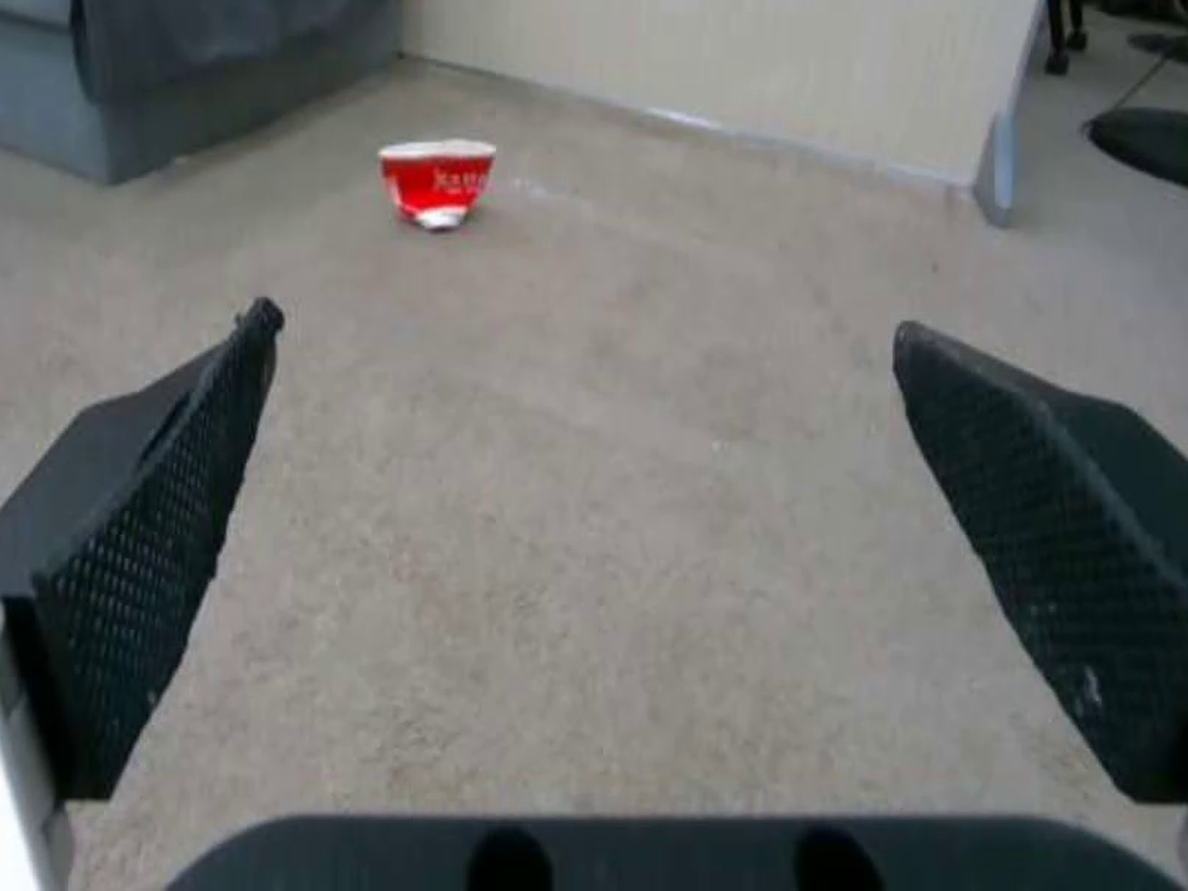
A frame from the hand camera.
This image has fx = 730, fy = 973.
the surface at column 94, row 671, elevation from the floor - 32.2 cm
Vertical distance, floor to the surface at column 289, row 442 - 0.0 cm
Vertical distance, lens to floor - 38.3 cm
